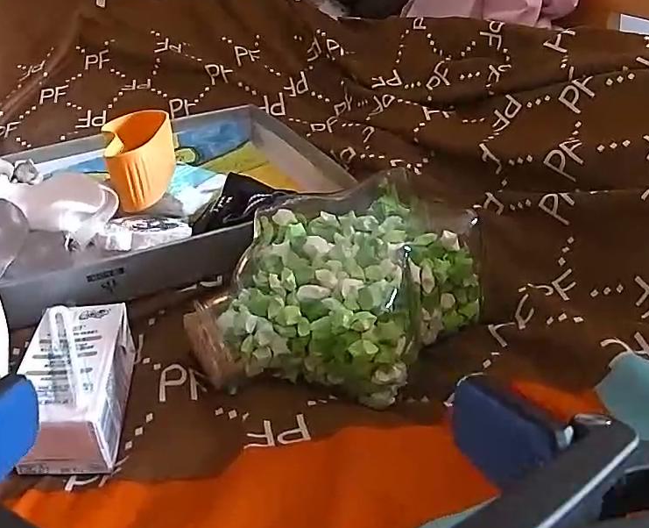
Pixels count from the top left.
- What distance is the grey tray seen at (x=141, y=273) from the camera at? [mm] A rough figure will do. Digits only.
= 397
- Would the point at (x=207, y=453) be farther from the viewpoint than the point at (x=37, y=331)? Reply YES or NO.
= NO.
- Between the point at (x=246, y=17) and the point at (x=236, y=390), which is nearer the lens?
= point at (x=236, y=390)
